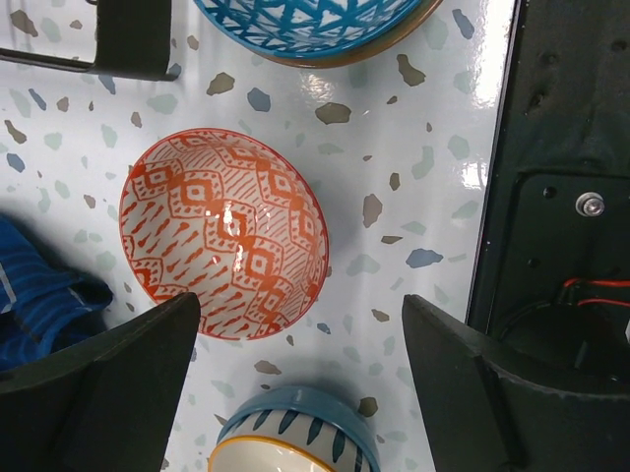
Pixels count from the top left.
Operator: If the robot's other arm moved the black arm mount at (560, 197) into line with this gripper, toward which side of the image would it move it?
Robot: left
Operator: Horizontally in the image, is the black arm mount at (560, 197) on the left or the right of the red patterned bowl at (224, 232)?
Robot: right
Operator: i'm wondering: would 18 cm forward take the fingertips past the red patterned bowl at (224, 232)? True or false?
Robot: true
